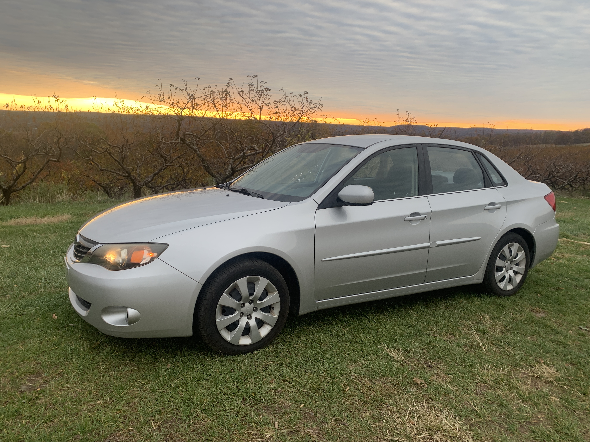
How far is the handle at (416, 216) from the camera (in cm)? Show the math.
Edge pixels: (404, 217), (427, 216)
Real span ~ 17.4 cm
Apparent span = sqrt((427 - 404)**2 + (217 - 216)**2) = 23 px
Focal length ~ 440 px
Depth = focal length * real span / apparent span = 440 * 17.4 / 23 = 332.9 cm
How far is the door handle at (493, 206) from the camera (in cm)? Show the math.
Edge pixels: (484, 207), (501, 205)
Real span ~ 14.9 cm
Apparent span = sqrt((501 - 484)**2 + (207 - 205)**2) = 17 px
Depth = focal length * real span / apparent span = 440 * 14.9 / 17 = 385.6 cm
